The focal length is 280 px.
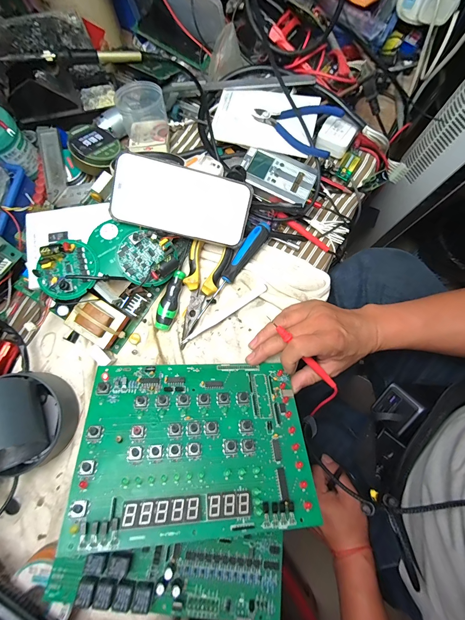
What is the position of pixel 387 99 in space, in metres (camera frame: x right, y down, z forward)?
(0.253, -0.344, 0.458)

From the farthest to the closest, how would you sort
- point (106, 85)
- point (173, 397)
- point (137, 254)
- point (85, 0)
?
point (106, 85) → point (85, 0) → point (137, 254) → point (173, 397)

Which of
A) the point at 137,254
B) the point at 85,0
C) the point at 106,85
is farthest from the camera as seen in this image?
the point at 106,85

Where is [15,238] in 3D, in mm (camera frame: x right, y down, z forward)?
(-279, -92, 359)

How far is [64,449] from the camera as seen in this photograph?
33.6 cm

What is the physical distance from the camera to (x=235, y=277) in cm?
36.7

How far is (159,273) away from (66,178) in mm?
208

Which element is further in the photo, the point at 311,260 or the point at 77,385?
the point at 311,260

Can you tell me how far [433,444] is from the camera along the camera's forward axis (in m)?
0.328

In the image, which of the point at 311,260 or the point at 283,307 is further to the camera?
the point at 311,260

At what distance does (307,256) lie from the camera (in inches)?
15.75

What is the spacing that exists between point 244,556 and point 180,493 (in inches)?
4.74

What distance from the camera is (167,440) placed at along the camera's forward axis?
273 mm

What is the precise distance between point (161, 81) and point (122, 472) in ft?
1.706

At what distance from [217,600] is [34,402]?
27.5cm

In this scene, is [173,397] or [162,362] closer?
[173,397]

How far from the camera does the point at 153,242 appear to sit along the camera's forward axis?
1.142 feet

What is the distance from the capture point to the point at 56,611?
0.272 m

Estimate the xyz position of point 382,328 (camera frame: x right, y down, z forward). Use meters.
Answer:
(0.186, 0.023, 0.347)

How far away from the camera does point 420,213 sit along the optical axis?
674 millimetres

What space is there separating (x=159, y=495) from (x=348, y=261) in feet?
1.246

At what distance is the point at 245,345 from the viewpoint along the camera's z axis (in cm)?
36.0

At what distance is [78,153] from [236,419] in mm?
389
